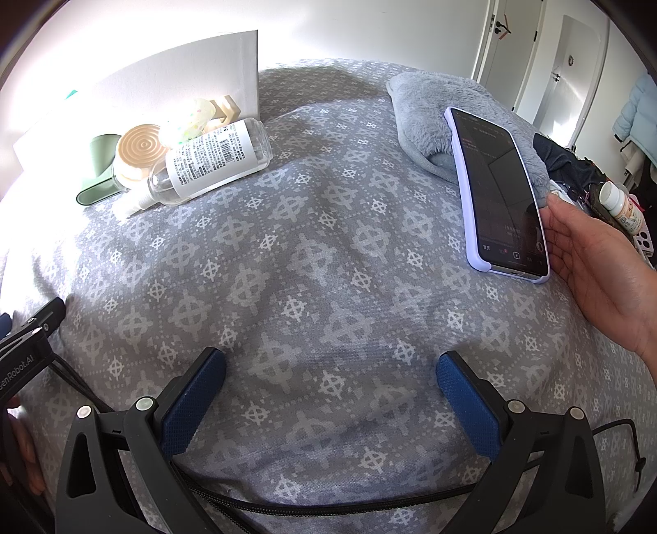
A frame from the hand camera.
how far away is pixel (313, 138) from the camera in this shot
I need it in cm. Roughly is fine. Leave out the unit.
22

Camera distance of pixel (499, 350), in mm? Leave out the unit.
119

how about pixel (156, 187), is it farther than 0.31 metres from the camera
No.

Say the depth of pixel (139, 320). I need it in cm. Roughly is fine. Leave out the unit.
12

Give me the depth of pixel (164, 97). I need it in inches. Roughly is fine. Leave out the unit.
6

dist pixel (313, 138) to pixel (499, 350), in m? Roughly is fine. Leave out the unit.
0.23

